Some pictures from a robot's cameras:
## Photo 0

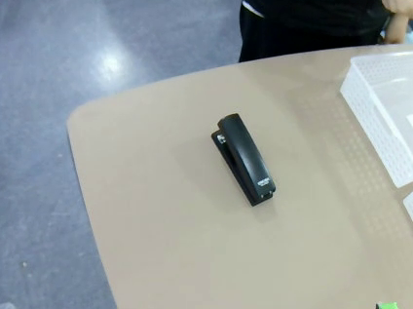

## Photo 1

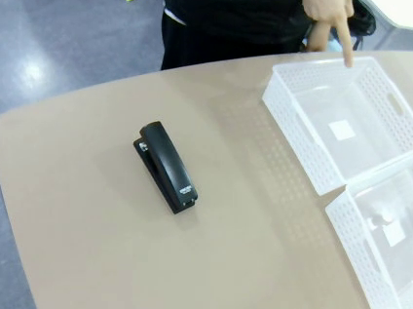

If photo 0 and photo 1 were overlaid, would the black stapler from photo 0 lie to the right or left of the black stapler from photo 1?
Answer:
right
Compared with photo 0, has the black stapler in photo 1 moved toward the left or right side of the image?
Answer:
left
